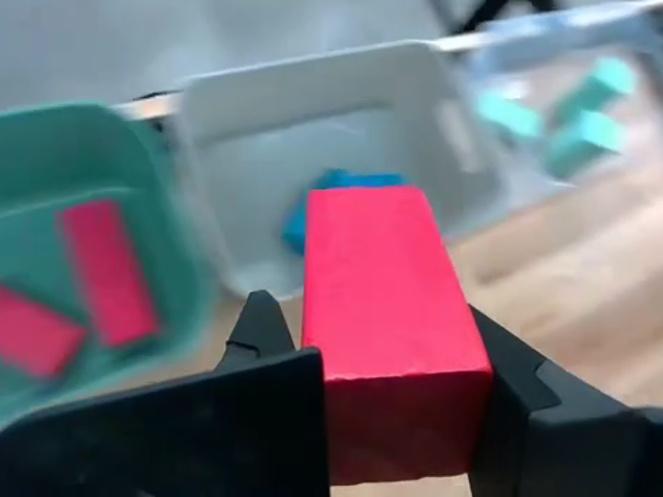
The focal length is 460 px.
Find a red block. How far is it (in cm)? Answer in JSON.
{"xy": [389, 326], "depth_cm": 7.6}
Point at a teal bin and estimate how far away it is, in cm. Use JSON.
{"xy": [12, 167], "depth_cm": 26.2}
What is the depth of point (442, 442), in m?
0.076
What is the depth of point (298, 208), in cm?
33.8
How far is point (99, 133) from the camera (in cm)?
26.2
